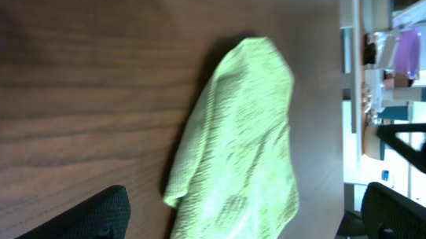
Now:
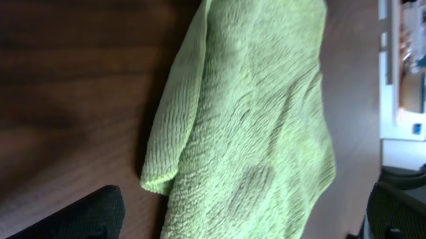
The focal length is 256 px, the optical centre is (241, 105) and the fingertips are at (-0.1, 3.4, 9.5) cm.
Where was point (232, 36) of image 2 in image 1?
[227, 105]
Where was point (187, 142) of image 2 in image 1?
[195, 172]
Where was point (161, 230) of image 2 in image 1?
[171, 232]
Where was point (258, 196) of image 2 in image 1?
[236, 218]
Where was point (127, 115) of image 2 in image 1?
[160, 154]
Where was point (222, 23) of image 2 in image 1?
[221, 96]
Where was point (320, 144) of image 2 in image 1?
[286, 182]
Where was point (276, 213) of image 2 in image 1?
[249, 235]
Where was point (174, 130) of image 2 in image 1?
[188, 164]
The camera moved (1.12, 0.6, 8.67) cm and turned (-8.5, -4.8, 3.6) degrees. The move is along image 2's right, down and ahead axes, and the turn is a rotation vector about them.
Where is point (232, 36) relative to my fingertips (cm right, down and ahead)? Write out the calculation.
Match in image 1: (227, 105)
Lens distortion: small
Without the rotation = (227, 105) rotated by (8.5, 4.8, -3.6) degrees = (247, 67)
Disparity in y = 67 - 36 = 31 px
Pixels from centre = 67 - 105 = -38 px
Depth = (focal length * move down - pixels from centre * move ahead) / disparity = (256 * 0.6 - (-38) * 8.67) / 31 = (153.6 - (-329.46)) / 31 = 483.06 / 31 = 15.6 cm
Right of the camera = (x - centre x) * depth / focal length = (232 - 241) * 15.6 / 256 = -0.5 cm
Down from the camera = (y - centre y) * depth / focal length = (36 - 105) * 15.6 / 256 = -4.2 cm
Offset = (right, down, depth) - fingertips = (-0.5, -4.2, 15.6) - (-0.1, 3.4, 9.5) = (-0.4, -7.6, 6.1) cm
Would closing now pinch that exact spot? no
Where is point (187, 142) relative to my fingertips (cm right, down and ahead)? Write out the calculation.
Match in image 1: (195, 172)
Lens distortion: small
Without the rotation = (195, 172) rotated by (8.5, 4.8, -3.6) degrees = (221, 134)
Disparity in x = 221 - 187 = 34 px
Pixels from centre = 221 - 241 = -20 px
Depth = (focal length * move right - pixels from centre * move ahead) / disparity = (256 * 1.12 - (-20) * 8.67) / 34 = (286.72 - (-173.4)) / 34 = 460.12 / 34 = 13.5 cm
Right of the camera = (x - centre x) * depth / focal length = (187 - 241) * 13.5 / 256 = -2.8 cm
Down from the camera = (y - centre y) * depth / focal length = (142 - 105) * 13.5 / 256 = 2.0 cm
Offset = (right, down, depth) - fingertips = (-2.8, 2.0, 13.5) - (-0.1, 3.4, 9.5) = (-2.7, -1.4, 4.0) cm
Would closing now pinch that exact spot? no
